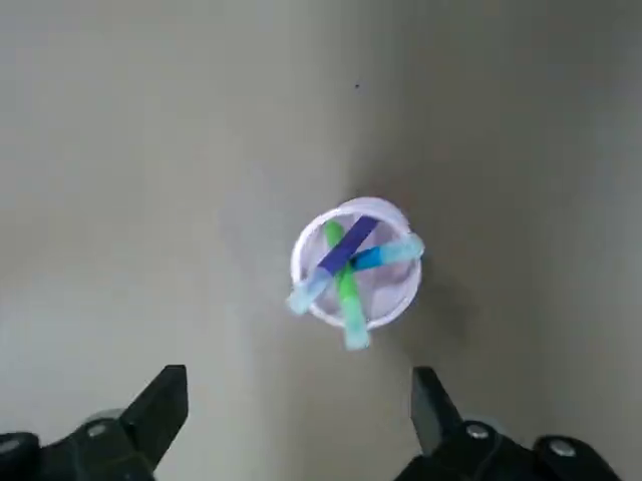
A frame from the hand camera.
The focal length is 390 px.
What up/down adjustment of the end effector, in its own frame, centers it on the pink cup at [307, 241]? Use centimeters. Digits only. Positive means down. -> -3.8
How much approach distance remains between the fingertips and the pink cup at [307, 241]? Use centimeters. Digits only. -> 12.9
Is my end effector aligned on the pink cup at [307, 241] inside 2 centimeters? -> no
